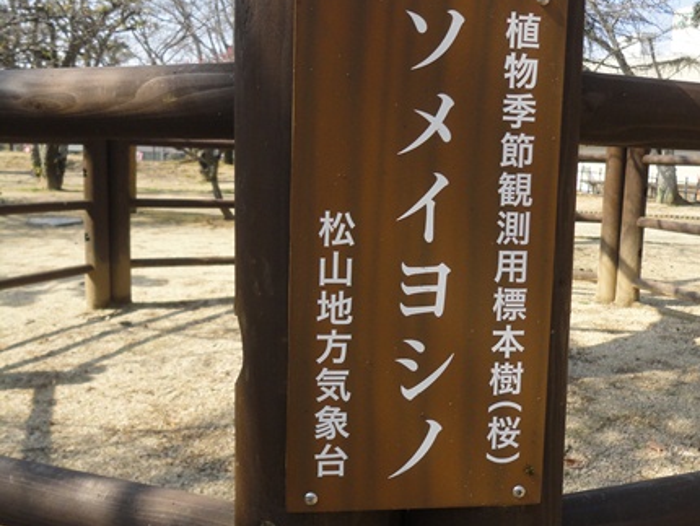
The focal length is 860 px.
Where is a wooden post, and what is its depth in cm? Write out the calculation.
Pixel: (96, 223)
Opposite edges: (96, 140), (98, 308)
Size in the image = sqrt((98 - 96)^2 + (308 - 140)^2) = 168 px
Actual size: about 94.0 cm
Depth = focal length * actual size / size in the image = 860 * 94.0 / 168 = 481.2 cm
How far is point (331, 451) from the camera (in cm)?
147.0
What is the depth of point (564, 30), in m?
1.469
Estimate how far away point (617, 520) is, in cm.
164.7
